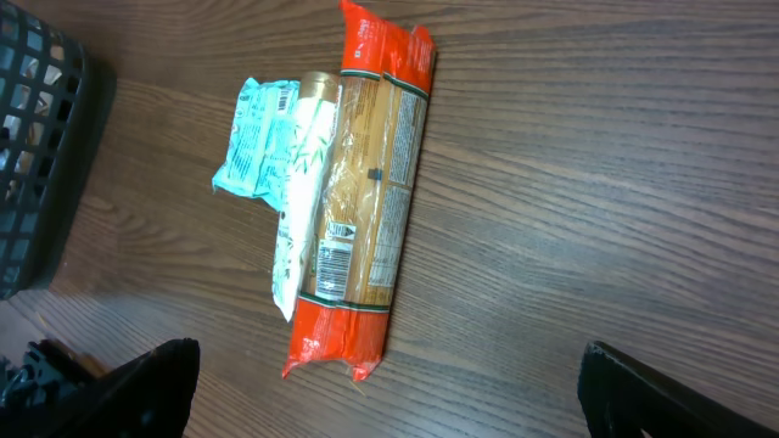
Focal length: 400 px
Question: Teleop check — nudging the hand 50 cm forward, would it still be short of the teal packet located at (252, 170)? Yes or no?
Answer: no

Question: What's the horizontal offset of the teal packet located at (252, 170) from the tool tip in this view? Give it in centimetres. Just the number. Count right as positive.
Answer: -13.0

